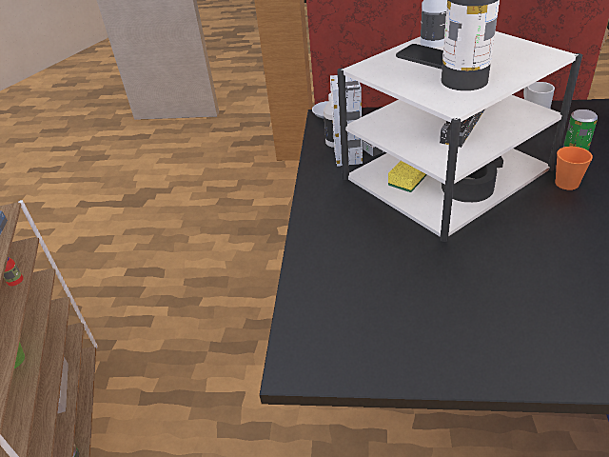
The phone near <422, 55> and the sponge near <404, 177> are 0.26 meters apart.
The cup near <569, 170> lies at roughly 1.18 meters from the camera.
The actual distance between pixel <503, 146> and pixel <429, 152> is close to 0.15 meters.
A string stretched from the cup near <569, 170> to pixel <408, 442> would measure 0.91 meters.
